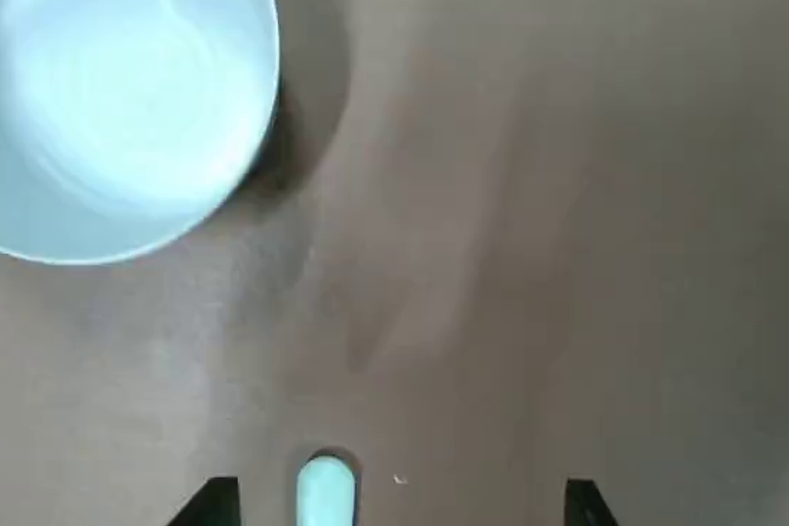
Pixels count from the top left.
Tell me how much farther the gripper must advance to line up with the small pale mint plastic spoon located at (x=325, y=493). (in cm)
About 6.1 centimetres along the axis.
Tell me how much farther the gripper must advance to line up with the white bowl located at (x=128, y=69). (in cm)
About 5.2 centimetres along the axis.
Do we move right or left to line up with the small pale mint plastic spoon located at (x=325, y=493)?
Easy: left.
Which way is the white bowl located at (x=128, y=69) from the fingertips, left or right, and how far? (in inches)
About 3.9 inches to the left.
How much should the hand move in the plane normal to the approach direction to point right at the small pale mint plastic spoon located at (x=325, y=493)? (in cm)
It's 3.6 centimetres to the left and 3.2 centimetres down.
